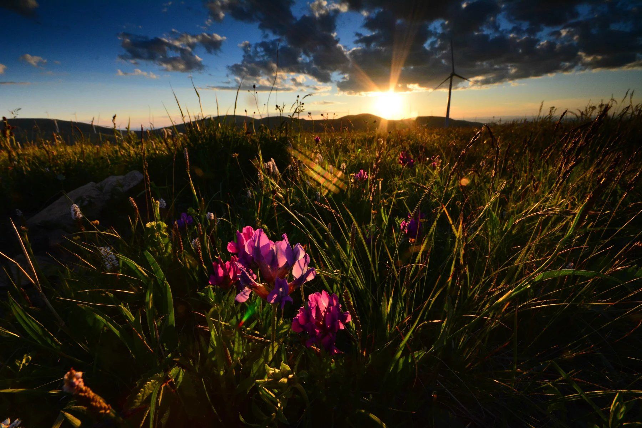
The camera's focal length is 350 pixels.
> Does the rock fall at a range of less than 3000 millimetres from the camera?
yep
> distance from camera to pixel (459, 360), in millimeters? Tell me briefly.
Around 696 millimetres.
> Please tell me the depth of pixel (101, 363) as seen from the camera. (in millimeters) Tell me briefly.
About 679 millimetres from the camera.
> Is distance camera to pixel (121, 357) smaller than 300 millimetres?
nope
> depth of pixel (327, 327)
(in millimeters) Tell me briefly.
647 millimetres or so.
